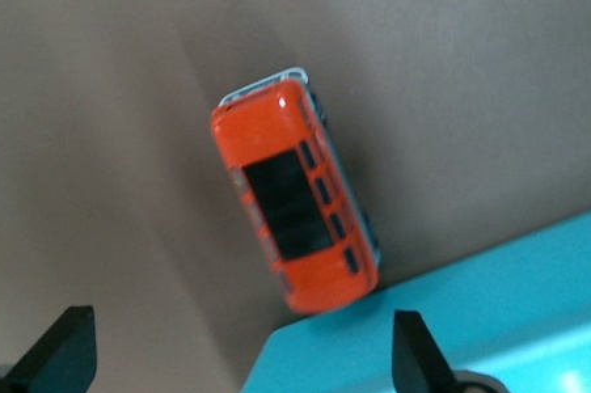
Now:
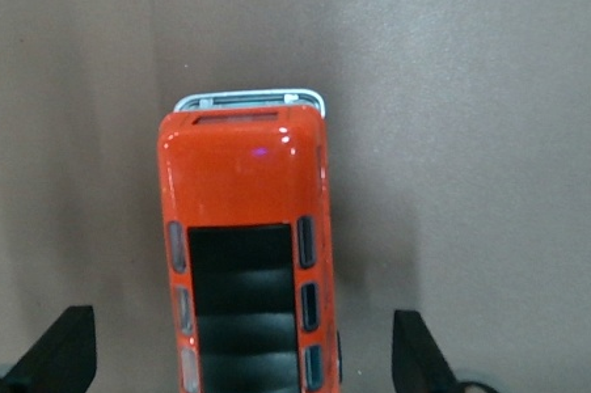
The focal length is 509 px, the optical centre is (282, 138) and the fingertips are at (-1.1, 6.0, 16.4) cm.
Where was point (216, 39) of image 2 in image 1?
[231, 56]
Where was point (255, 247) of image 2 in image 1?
[280, 166]
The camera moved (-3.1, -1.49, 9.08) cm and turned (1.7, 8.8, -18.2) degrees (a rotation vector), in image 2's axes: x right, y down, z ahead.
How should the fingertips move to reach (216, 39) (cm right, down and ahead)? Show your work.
Match in image 1: (231, 56)
Lens distortion: small
With the camera's turn undone = (231, 56) rotated by (-1.7, -8.8, 18.2) degrees = (179, 45)
Parallax in x = 179 - 216 = -37 px
Pixels from centre = 179 - 282 = -103 px
Depth = (focal length · move right - pixels from centre · move ahead) / parallax = (509 · (-3.1) - (-103) · 9.08) / (-37) = (-1577.9 - (-935.24)) / (-37) = -642.66 / (-37) = 17.4 cm
Right of the camera = (x - centre x) · depth / focal length = (216 - 282) · 17.4 / 509 = -2.3 cm
Down from the camera = (y - centre y) · depth / focal length = (39 - 138) · 17.4 / 509 = -3.4 cm
Offset = (right, down, depth) - fingertips = (-2.3, -3.4, 17.4) - (-1.1, 6.0, 16.4) = (-1.2, -9.4, 1.0) cm
If I closed now, would that point be between the fingertips? no
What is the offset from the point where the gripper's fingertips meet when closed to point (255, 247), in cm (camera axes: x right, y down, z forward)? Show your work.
Match in image 1: (280, 166)
Lens distortion: small
With the camera's turn undone = (280, 166) rotated by (-1.7, -8.8, 18.2) degrees = (191, 167)
Parallax in y = 167 - 247 = -80 px
Pixels from centre = 167 - 138 = 29 px
Depth = (focal length · move down - pixels from centre · move ahead) / parallax = (509 · (-1.49) - 29 · 9.08) / (-80) = (-758.41 - 263.32) / (-80) = -1021.73 / (-80) = 12.8 cm
Right of the camera = (x - centre x) · depth / focal length = (255 - 282) · 12.8 / 509 = -0.7 cm
Down from the camera = (y - centre y) · depth / focal length = (247 - 138) · 12.8 / 509 = 2.7 cm
Offset = (right, down, depth) - fingertips = (-0.7, 2.7, 12.8) - (-1.1, 6.0, 16.4) = (0.4, -3.3, -3.6) cm
If I closed now, would that point be between the fingertips? no
